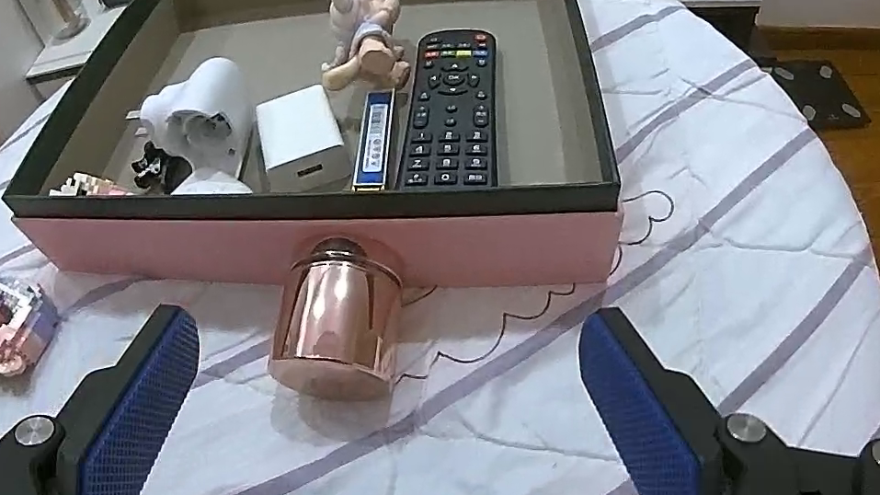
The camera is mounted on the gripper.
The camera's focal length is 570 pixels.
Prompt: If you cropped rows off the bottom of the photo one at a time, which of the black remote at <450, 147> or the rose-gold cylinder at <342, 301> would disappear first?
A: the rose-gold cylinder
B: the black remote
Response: A

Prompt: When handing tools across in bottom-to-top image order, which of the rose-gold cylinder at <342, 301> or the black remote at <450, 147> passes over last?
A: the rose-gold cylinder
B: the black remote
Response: B

